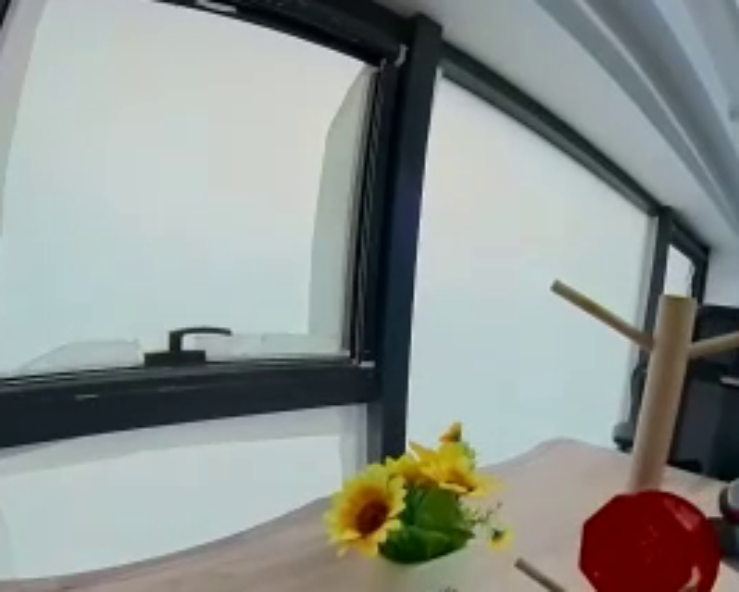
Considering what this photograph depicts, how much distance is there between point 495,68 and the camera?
117.5 cm

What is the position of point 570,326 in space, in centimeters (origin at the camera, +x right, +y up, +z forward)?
(76.8, -9.2, 150.6)

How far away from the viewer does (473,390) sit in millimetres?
1206

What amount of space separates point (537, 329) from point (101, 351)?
124.4cm

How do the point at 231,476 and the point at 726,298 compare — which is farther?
the point at 726,298

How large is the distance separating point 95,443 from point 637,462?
2.757ft

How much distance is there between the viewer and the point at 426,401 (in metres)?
1.102

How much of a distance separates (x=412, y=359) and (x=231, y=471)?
1.672 ft

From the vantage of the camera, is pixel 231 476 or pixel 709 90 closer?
pixel 231 476

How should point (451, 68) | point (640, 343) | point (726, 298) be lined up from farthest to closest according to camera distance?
1. point (726, 298)
2. point (451, 68)
3. point (640, 343)

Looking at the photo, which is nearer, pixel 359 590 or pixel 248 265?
pixel 359 590

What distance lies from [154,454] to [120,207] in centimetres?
45.2

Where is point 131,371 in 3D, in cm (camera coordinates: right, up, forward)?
(-43.9, -11.6, 75.8)

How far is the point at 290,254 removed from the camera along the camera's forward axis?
959 mm

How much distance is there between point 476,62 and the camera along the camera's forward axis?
1.152 m

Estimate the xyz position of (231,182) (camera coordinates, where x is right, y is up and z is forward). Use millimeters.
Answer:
(-276, 232, 887)

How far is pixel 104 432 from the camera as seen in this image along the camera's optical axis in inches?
27.12

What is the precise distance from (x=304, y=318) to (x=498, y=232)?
655 mm

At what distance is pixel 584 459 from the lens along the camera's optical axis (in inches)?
33.32

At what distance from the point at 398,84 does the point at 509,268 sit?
0.624m

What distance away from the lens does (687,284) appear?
7.492 ft

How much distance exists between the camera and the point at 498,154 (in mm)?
1266

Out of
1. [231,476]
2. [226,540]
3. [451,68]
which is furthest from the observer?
[451,68]
